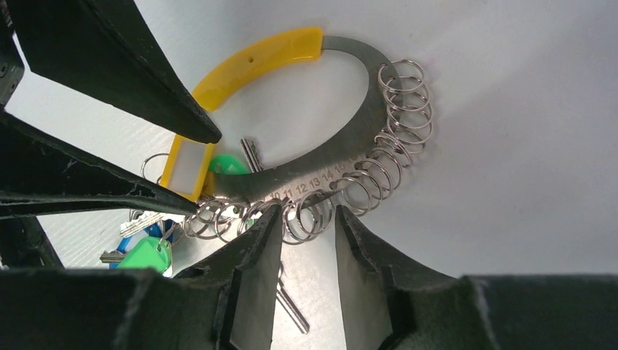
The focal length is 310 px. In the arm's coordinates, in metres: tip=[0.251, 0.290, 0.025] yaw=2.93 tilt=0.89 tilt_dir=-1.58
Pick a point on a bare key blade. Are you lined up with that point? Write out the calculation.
Bare key blade: pixel (291, 305)
Going straight down, the gripper lands at: (316, 206)
Error right in the picture ≈ -0.014 m
Error up in the picture ≈ -0.056 m
Picture right, in the arm's axes = (cos(yaw), sin(yaw)) = (cos(2.93), sin(2.93)) = (-0.978, 0.210)
Picture up, in the arm's axes = (-sin(yaw), cos(yaw)) = (-0.210, -0.978)
Move = error right × picture right + error up × picture up = -0.014 × (-0.978, 0.210) + (-0.056) × (-0.210, -0.978) = (0.025, 0.052) m
Goal = tip + move = (0.251, 0.290) + (0.025, 0.052) = (0.276, 0.342) m
Length of the move = √(0.025² + 0.052²) = 0.058 m
Lined up (within 0.02 m)? 0.058 ≥ 0.02, so no
